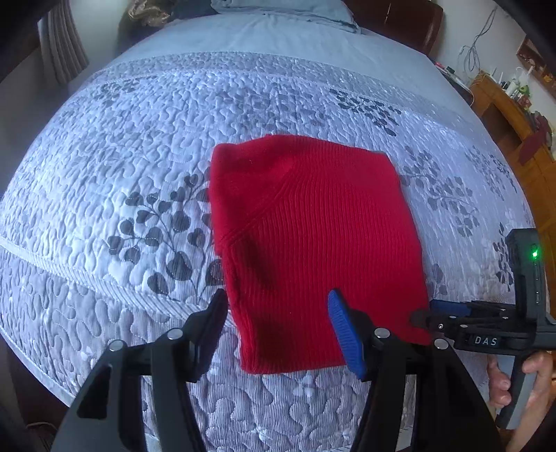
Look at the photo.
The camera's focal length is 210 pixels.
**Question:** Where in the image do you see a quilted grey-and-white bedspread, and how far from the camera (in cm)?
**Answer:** x=138, y=146, 25.7 cm

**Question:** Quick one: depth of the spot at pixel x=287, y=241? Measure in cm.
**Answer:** 19.5 cm

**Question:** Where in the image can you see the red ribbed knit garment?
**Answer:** x=312, y=236

